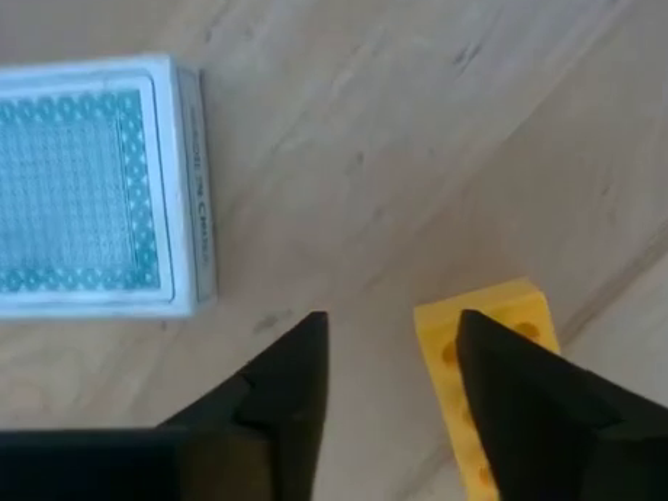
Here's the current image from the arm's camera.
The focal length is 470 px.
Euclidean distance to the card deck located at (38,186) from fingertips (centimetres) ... 10.1
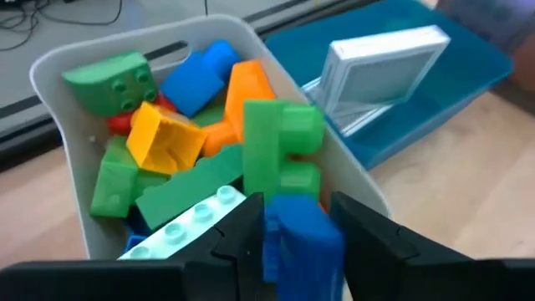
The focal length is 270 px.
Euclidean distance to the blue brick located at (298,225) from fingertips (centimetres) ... 1.6
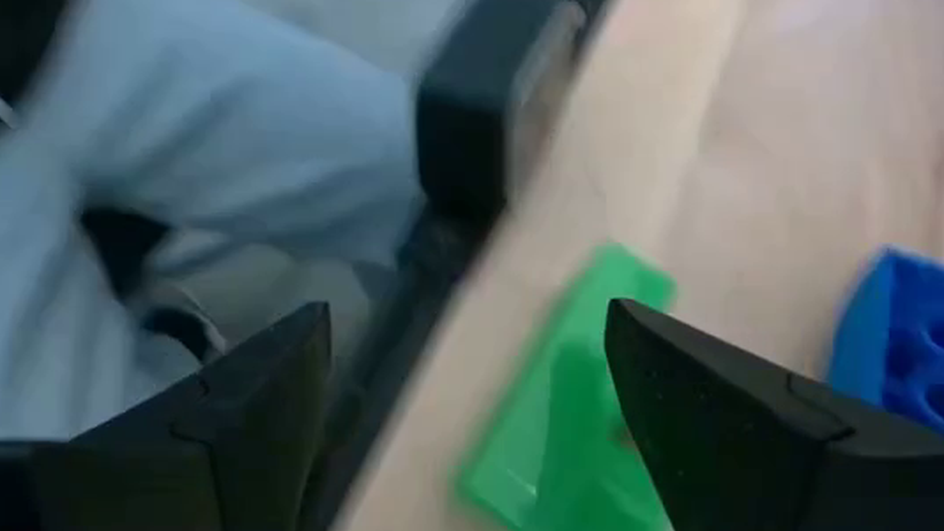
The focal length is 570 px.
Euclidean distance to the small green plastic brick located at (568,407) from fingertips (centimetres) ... 2.6
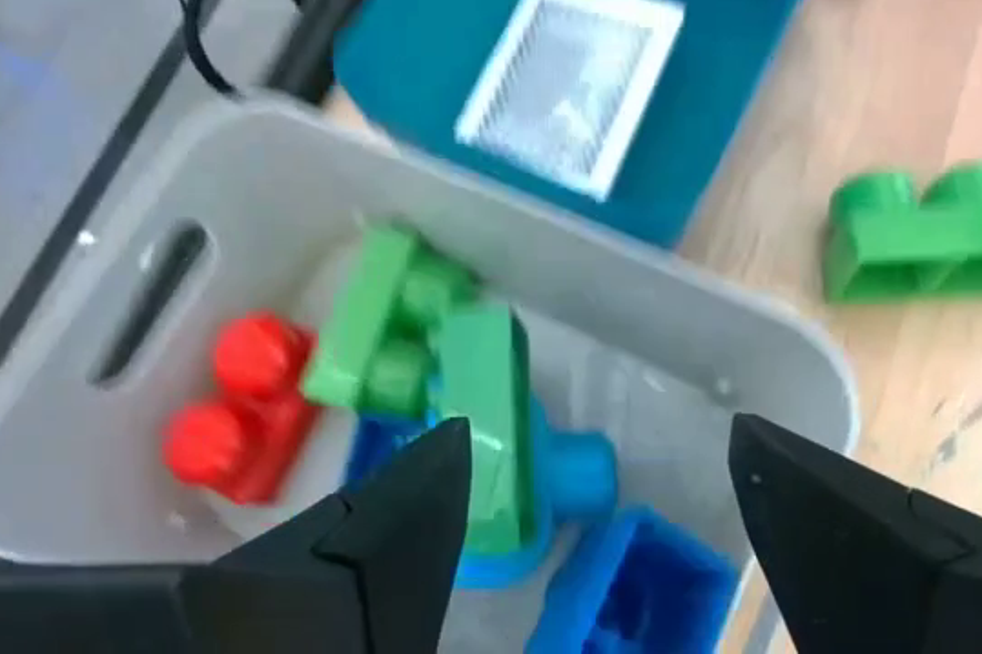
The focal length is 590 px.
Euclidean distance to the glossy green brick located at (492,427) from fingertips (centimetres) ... 4.3
